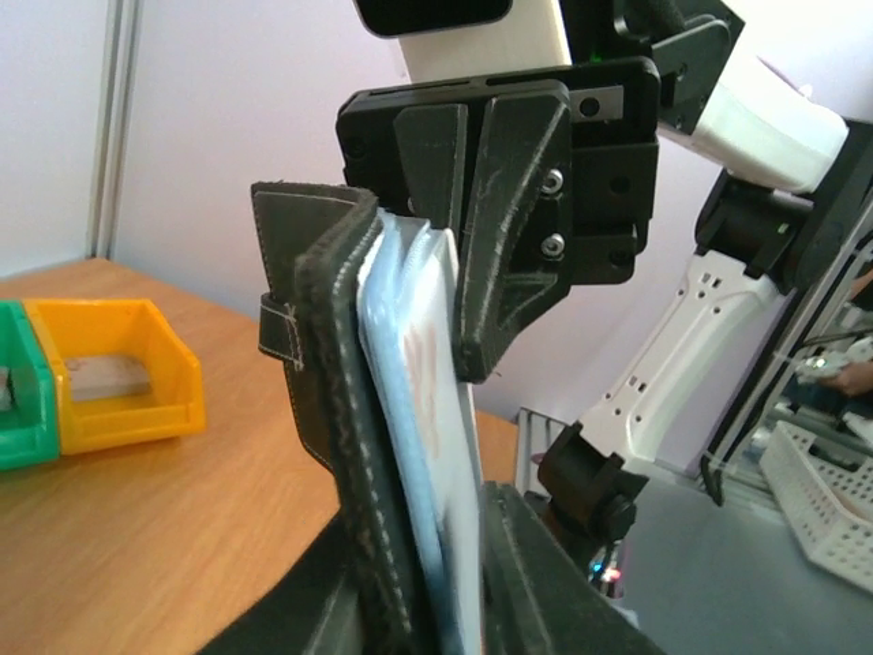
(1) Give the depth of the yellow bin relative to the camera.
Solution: Roughly 55.1 centimetres
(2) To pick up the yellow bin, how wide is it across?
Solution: Roughly 11.9 centimetres
